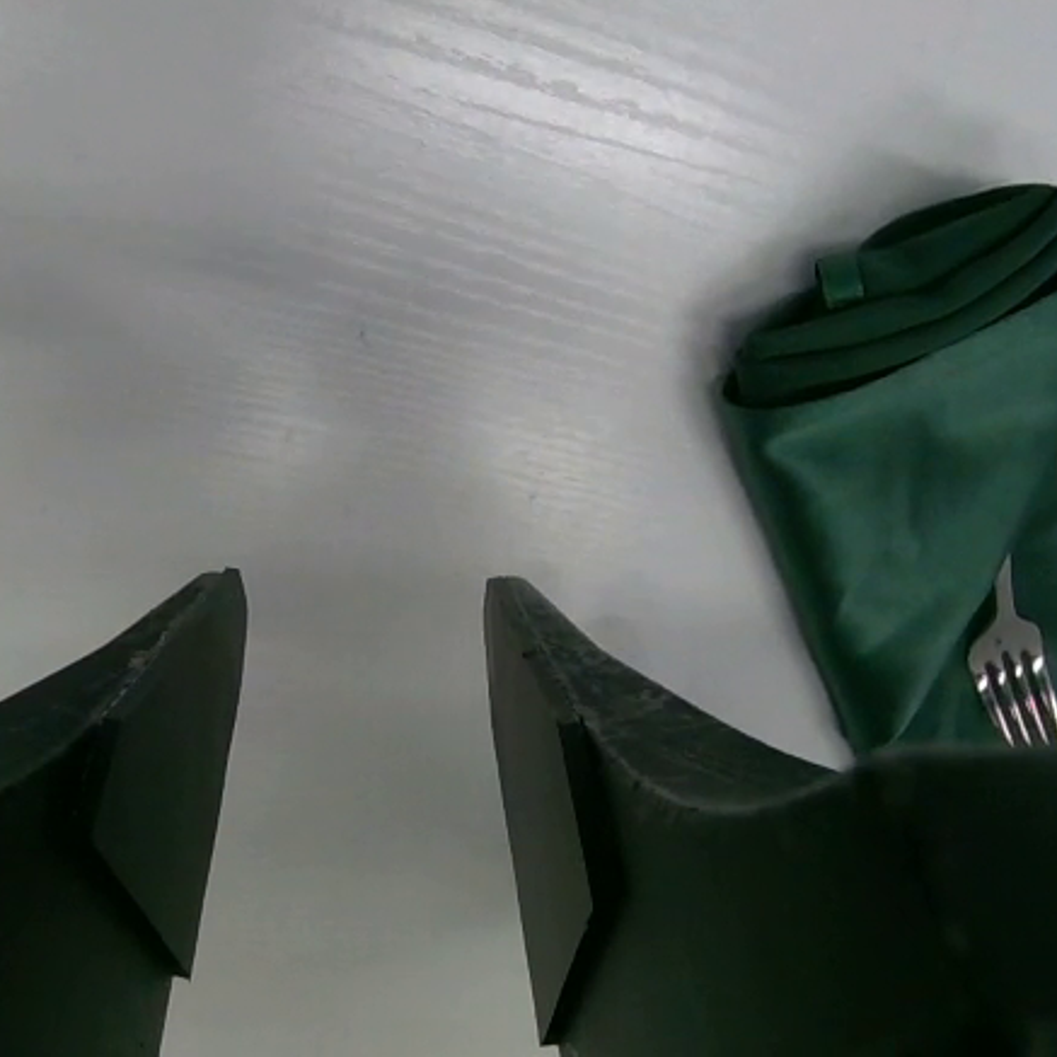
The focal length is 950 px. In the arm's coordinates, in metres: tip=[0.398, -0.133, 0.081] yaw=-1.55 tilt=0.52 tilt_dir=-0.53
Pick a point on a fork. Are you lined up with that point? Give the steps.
Fork: pixel (1007, 659)
Where the gripper would land: (281, 432)
Gap right in the picture ≈ 0.232 m
Gap up in the picture ≈ -0.105 m
Picture right, in the arm's axes = (cos(yaw), sin(yaw)) = (cos(-1.55), sin(-1.55)) = (0.021, -1.000)
Picture up, in the arm's axes = (-sin(yaw), cos(yaw)) = (1.000, 0.021)
Move = gap right × picture right + gap up × picture up = 0.232 × (0.021, -1.000) + (-0.105) × (1.000, 0.021) = (-0.100, -0.234) m
New position = tip + move = (0.398, -0.133) + (-0.100, -0.234) = (0.298, -0.367) m
Distance to move = √((-0.100)² + (-0.234)²) = 0.254 m
Lined up (within 0.02 m)? 0.254 ≥ 0.02, so no
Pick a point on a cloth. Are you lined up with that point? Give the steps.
Cloth: pixel (900, 409)
Where the gripper would land: (281, 432)
Gap right in the picture ≈ 0.143 m
Gap up in the picture ≈ -0.001 m
Picture right, in the arm's axes = (cos(yaw), sin(yaw)) = (cos(-1.55), sin(-1.55)) = (0.021, -1.000)
Picture up, in the arm's axes = (-sin(yaw), cos(yaw)) = (1.000, 0.021)
Move = gap right × picture right + gap up × picture up = 0.143 × (0.021, -1.000) + (-0.001) × (1.000, 0.021) = (0.002, -0.143) m
New position = tip + move = (0.398, -0.133) + (0.002, -0.143) = (0.400, -0.276) m
Distance to move = √(0.002² + (-0.143)²) = 0.143 m
Lined up (within 0.02 m)? 0.143 ≥ 0.02, so no
